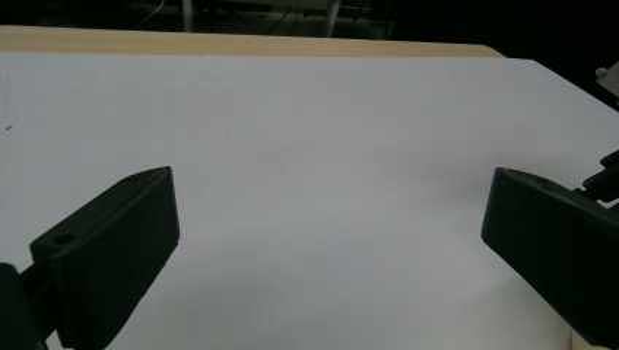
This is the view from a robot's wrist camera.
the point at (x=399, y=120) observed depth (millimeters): 333
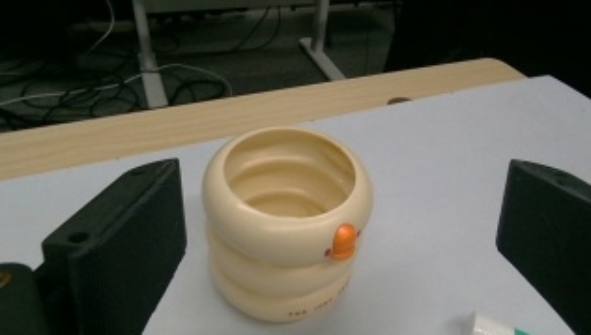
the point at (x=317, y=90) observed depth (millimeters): 526
